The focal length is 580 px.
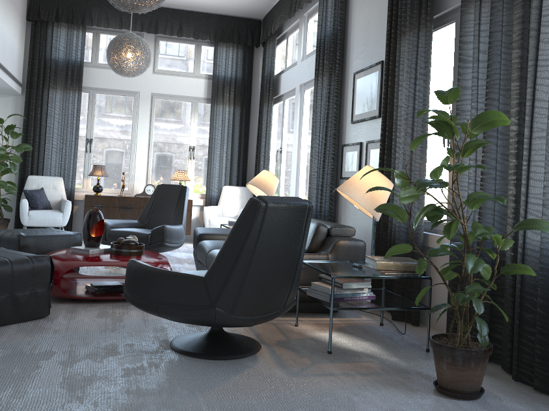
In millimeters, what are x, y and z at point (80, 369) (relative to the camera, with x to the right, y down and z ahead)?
(-862, 725, 2612)

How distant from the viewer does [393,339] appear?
3455 millimetres

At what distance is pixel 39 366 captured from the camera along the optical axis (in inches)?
103

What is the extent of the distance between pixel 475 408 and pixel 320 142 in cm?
366

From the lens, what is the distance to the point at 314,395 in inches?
96.7

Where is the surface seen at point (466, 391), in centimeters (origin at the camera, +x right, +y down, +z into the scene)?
(81, 79, 251)

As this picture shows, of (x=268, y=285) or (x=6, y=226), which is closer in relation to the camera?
(x=268, y=285)

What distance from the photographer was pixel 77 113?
7724mm

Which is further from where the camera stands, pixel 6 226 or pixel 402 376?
pixel 6 226

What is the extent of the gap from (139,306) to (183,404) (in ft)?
2.32

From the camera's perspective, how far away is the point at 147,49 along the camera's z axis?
646 centimetres

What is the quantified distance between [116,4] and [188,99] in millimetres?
4315

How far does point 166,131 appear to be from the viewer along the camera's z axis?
8.20 meters

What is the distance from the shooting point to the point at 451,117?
8.53 feet

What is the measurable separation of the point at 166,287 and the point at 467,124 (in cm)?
158

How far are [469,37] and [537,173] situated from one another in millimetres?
1020

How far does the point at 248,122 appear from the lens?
27.5 ft

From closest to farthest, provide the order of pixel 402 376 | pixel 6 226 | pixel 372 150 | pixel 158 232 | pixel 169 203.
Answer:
pixel 402 376 → pixel 372 150 → pixel 158 232 → pixel 169 203 → pixel 6 226

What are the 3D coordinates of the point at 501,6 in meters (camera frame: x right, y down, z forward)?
(1.21, -1.06, 3.01)

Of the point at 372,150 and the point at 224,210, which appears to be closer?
the point at 372,150

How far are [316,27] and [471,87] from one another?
3561 millimetres

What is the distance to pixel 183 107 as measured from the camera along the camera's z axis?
325 inches

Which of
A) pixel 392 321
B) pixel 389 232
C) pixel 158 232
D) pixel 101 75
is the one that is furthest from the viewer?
pixel 101 75
